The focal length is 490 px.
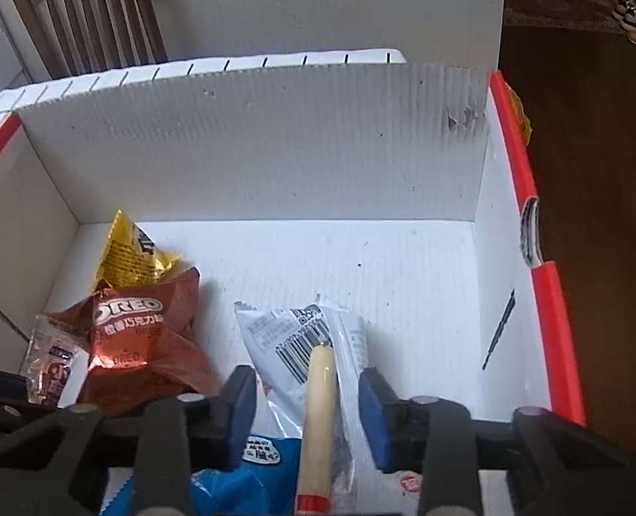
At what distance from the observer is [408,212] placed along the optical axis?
29.4 centimetres

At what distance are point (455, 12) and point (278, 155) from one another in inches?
38.71

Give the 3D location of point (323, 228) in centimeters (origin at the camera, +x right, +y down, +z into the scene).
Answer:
(0.3, -1.8, 30.3)

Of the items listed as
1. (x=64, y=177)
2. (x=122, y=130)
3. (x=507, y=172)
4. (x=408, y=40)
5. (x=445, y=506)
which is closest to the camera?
(x=445, y=506)

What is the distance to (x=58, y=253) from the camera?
30.7 centimetres

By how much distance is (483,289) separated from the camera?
251mm

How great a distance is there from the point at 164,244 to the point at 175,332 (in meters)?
0.10

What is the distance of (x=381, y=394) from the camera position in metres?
0.11

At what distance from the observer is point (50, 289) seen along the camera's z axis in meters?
0.30

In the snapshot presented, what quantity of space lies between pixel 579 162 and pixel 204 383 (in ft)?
4.93

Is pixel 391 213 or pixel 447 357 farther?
pixel 391 213

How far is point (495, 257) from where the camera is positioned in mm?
222

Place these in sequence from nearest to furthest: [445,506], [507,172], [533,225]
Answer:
[445,506]
[533,225]
[507,172]

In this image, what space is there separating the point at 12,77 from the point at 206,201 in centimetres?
120.9

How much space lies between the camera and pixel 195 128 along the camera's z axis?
261 millimetres

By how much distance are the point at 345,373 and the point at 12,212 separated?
0.22 meters

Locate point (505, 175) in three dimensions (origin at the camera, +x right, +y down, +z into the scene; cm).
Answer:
(7.8, -3.4, 19.3)

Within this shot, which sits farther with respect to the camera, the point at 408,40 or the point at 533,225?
the point at 408,40

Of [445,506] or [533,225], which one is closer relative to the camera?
[445,506]

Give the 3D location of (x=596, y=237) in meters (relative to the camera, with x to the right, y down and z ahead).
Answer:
(0.763, -0.058, 1.201)

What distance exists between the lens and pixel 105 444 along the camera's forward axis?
0.08 m

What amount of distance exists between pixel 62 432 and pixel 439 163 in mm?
231

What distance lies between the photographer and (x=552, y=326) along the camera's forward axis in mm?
133
